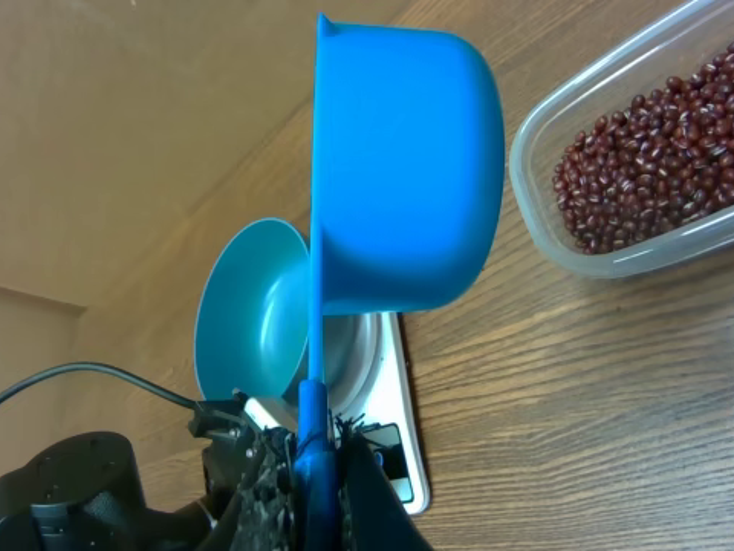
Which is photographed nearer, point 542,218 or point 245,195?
point 542,218

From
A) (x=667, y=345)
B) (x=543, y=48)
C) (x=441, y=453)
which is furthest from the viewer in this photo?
(x=543, y=48)

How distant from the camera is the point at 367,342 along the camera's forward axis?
389 mm

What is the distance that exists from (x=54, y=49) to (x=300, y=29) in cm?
26.9

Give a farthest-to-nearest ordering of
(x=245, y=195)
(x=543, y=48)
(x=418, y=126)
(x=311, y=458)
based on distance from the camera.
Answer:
1. (x=245, y=195)
2. (x=543, y=48)
3. (x=418, y=126)
4. (x=311, y=458)

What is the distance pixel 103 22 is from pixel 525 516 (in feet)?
1.93

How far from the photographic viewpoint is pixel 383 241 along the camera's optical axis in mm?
106

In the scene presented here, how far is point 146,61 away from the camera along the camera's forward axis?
0.54 metres

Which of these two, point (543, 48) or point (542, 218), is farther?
point (543, 48)

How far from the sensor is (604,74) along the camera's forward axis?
0.28 meters

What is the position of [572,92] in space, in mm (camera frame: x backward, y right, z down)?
(-286, 115, -103)

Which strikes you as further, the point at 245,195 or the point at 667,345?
the point at 245,195

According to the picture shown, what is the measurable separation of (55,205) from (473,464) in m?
0.70

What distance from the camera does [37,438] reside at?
876mm

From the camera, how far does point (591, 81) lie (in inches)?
11.11

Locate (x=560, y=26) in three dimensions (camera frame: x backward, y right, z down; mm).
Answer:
(-389, 148, -191)

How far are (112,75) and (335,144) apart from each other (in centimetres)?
57.1

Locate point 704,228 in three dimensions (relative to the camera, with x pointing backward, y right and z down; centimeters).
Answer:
(-22.5, 14.6, -2.0)

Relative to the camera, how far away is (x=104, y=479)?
239 mm

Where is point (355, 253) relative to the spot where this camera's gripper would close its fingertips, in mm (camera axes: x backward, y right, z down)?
(-11, 5, -39)

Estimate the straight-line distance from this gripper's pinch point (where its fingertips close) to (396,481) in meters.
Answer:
0.29

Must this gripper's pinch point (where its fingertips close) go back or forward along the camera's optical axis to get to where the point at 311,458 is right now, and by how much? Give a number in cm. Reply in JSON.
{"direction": "back", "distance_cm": 2.1}

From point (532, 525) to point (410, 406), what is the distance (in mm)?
110

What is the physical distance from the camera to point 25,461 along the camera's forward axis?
850mm

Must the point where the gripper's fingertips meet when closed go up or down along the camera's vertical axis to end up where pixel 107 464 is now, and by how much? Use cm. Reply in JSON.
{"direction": "down", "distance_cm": 6.4}

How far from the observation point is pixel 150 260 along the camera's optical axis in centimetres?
83.1
